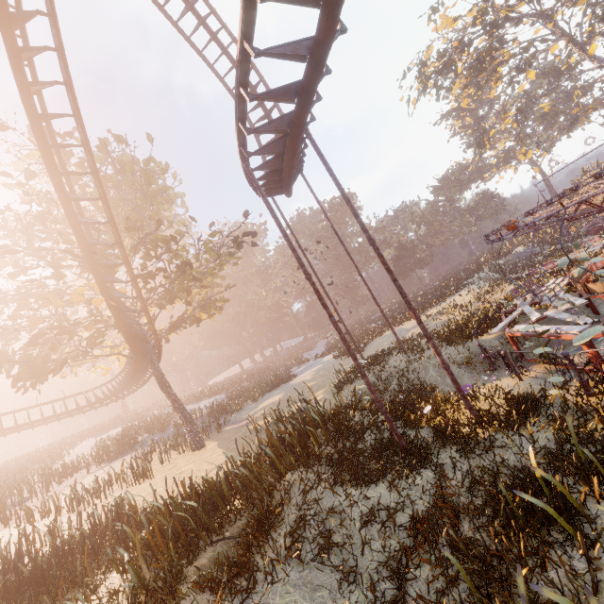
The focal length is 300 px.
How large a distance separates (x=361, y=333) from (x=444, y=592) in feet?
106

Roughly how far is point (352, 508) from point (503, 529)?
2.66 meters

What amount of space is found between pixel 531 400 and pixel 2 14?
60.5 feet

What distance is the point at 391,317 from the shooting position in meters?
34.8

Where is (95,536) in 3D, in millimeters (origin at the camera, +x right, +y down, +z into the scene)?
(-7106, 8081, 10406)

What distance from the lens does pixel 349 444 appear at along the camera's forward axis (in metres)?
8.54

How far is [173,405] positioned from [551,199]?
64.5 feet

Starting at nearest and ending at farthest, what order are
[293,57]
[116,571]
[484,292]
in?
[293,57] < [116,571] < [484,292]

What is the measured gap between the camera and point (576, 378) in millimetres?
8195

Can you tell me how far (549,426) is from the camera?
6.29m

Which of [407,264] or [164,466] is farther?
[407,264]

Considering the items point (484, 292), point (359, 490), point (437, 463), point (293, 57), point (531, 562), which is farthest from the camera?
point (484, 292)

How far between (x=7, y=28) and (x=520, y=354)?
64.1ft

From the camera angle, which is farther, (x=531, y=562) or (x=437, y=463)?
(x=437, y=463)

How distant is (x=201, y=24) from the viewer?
1725 cm

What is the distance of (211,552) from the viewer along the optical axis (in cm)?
698

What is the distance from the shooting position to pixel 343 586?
518cm

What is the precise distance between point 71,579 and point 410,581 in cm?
955

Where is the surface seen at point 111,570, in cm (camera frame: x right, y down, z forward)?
(-519, 733, 825)

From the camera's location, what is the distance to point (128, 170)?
16641 millimetres

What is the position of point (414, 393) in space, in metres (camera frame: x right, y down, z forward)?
(4.47, 3.61, 11.97)

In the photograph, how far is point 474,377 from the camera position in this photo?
1092 cm

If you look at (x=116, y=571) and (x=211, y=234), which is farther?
(x=211, y=234)
